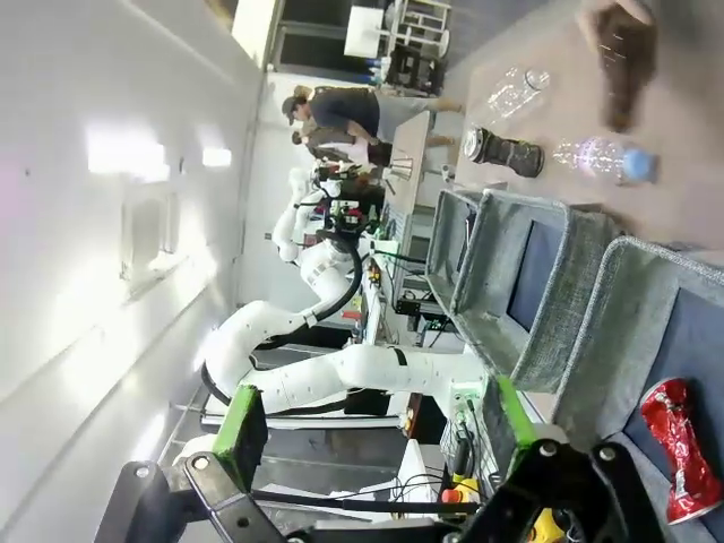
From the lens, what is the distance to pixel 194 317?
426.9 cm

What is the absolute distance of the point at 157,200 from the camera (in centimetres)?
306.2

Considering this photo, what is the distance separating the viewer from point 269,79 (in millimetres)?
5474

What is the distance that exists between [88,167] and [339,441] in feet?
10.30

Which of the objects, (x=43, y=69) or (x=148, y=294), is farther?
(x=148, y=294)

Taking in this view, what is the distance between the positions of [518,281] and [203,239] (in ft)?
13.79

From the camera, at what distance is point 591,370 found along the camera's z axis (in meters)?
0.36

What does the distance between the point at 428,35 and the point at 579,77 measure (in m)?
4.78

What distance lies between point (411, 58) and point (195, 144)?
269.0cm

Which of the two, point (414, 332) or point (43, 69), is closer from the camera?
point (43, 69)

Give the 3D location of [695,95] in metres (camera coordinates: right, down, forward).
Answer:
(0.333, -0.185, 0.281)

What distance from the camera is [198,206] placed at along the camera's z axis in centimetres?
403.6

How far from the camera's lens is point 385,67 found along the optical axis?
450.0 cm

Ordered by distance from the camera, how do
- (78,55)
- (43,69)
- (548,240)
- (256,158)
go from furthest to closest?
(256,158) → (78,55) → (43,69) → (548,240)

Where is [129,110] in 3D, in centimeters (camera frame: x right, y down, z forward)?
(-162.9, -118.5, 236.9)

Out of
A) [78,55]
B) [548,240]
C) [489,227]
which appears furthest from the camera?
[78,55]

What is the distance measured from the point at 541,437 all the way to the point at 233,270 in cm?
578.3

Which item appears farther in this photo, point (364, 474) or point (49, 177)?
point (364, 474)

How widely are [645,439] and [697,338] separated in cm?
11.3

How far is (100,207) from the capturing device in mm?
2253

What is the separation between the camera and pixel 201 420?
360.2 cm

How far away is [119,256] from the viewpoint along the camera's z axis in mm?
2585

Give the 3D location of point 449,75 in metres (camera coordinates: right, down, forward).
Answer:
(0.953, -2.247, 4.052)
